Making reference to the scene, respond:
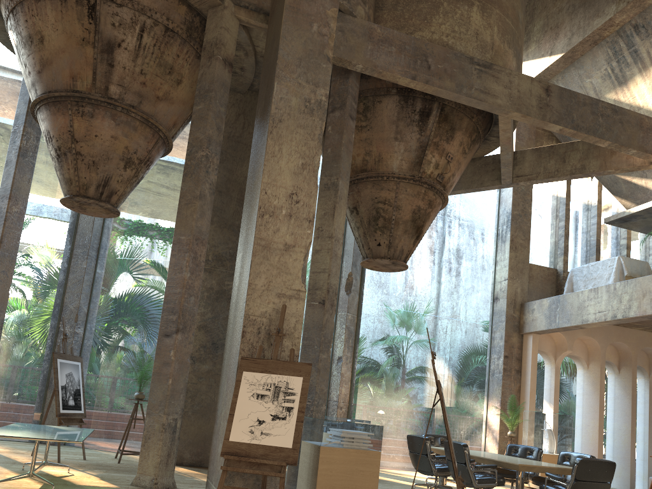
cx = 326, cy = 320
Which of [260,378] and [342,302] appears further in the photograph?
[342,302]

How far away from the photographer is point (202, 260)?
7193 millimetres

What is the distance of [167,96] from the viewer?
7971 millimetres

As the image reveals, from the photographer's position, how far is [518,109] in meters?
8.22

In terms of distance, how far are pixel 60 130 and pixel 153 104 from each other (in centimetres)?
130

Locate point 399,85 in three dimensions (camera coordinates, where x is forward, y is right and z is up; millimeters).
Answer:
(8512, 1119, 3568)

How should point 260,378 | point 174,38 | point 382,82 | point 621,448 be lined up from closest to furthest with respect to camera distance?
point 260,378
point 174,38
point 382,82
point 621,448

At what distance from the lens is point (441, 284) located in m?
55.2

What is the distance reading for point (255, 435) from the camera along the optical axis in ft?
16.5

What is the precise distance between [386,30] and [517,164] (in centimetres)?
418

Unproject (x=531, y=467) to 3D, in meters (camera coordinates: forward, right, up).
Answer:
(7.25, 2.66, -1.90)

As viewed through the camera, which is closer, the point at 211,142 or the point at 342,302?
the point at 211,142

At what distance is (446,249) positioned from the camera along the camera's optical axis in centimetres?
5578

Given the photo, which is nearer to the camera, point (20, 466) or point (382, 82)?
point (20, 466)

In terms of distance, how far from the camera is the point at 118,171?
26.0 feet

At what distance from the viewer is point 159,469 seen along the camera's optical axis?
6.58 m

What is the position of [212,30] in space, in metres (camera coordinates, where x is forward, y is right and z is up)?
(7.54, -1.52, 3.91)

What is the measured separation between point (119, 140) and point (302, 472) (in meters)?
5.14

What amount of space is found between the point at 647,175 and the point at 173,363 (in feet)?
36.8

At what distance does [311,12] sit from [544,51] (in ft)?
29.3

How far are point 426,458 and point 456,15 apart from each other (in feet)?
21.4

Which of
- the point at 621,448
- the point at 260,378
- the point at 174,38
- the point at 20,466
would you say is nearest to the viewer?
the point at 260,378

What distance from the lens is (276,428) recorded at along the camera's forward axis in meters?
5.03
